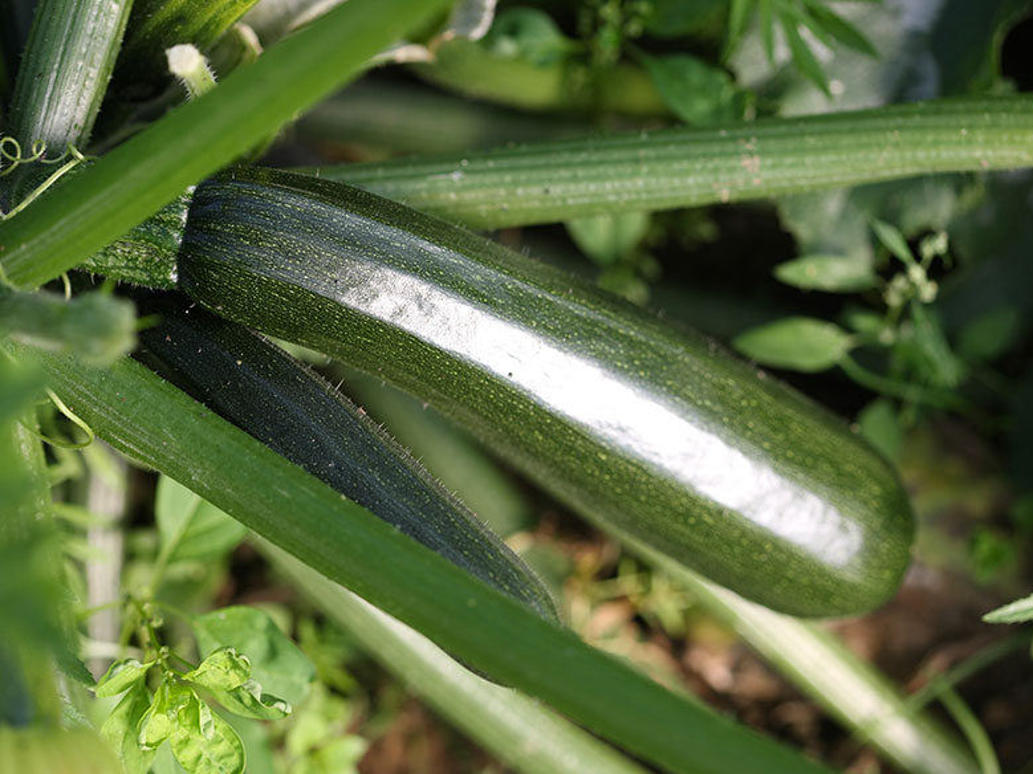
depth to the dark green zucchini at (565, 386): 38 cm.
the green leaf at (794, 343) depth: 48 cm.
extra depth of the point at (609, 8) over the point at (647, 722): 18 cm.
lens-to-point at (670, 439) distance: 39 cm.
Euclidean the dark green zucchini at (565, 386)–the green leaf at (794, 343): 12 cm.
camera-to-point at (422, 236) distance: 38 cm.
